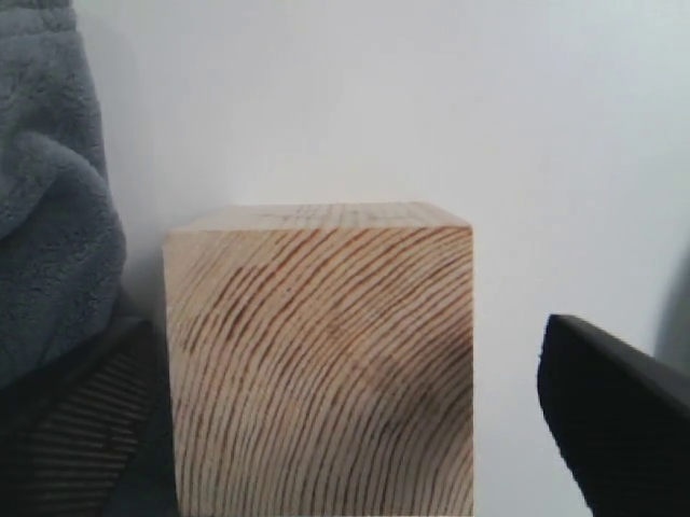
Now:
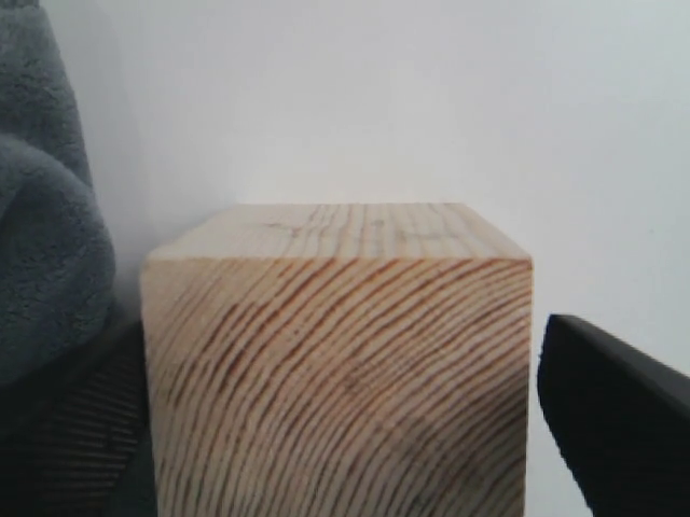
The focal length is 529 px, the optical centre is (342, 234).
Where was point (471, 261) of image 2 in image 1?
[426, 229]
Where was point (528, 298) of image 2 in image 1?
[470, 257]
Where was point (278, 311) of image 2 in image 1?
[275, 272]
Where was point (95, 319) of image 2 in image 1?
[109, 300]
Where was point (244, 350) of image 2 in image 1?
[247, 305]
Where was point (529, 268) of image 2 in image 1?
[470, 233]
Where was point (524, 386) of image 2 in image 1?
[469, 327]
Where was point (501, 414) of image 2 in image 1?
[452, 351]
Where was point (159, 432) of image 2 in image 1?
[176, 374]
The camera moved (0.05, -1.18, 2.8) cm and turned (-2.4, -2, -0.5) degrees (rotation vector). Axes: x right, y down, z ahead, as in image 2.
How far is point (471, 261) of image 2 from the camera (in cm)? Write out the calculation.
Same point in image 1: (426, 229)
Lens distortion: small
Without the rotation = (426, 229) rotated by (2.4, 2, 0.5) degrees = (445, 208)
Disparity in y = 208 - 261 = -53 px
Pixels from centre = 208 - 234 = -26 px
Depth = (focal length · move down - pixels from centre · move ahead) / disparity = (529 · (-1.18) - (-26) · 2.8) / (-53) = (-624.22 - (-72.8)) / (-53) = -551.42 / (-53) = 10.4 cm
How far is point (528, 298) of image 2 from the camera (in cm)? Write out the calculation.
Same point in image 1: (470, 257)
Lens distortion: small
Without the rotation = (470, 257) rotated by (2.4, 2, 0.5) degrees = (489, 236)
Disparity in y = 236 - 298 = -62 px
Pixels from centre = 236 - 234 = 2 px
Depth = (focal length · move down - pixels from centre · move ahead) / disparity = (529 · (-1.18) - 2 · 2.8) / (-62) = (-624.22 - 5.6) / (-62) = -629.82 / (-62) = 10.2 cm
